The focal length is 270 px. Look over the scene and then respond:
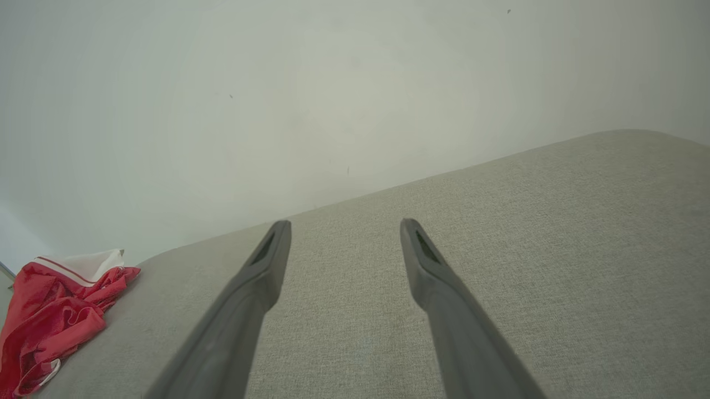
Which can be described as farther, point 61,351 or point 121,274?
point 121,274

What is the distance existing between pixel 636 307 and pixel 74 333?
63.4 centimetres

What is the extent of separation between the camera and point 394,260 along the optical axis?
0.294 metres

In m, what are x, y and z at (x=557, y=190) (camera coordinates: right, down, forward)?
(0.232, -0.009, 0.306)

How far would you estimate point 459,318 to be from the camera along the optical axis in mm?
69

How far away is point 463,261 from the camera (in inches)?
10.28

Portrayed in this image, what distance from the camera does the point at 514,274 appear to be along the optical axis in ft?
0.760

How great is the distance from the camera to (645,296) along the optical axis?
0.596 feet

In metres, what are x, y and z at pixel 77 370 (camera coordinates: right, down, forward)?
(-0.356, 0.221, 0.326)

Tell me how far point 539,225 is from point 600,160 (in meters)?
0.162

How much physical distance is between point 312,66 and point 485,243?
473 mm

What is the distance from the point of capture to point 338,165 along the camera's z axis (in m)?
0.642

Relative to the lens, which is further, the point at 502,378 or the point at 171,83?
the point at 171,83

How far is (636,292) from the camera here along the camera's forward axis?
186mm

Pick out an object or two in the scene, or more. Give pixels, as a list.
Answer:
- garment [49,315]

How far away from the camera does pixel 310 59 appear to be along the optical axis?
545 mm

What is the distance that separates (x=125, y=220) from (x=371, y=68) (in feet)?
2.703

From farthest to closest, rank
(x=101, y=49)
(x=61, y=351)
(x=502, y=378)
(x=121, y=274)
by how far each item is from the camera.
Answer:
(x=101, y=49), (x=121, y=274), (x=61, y=351), (x=502, y=378)
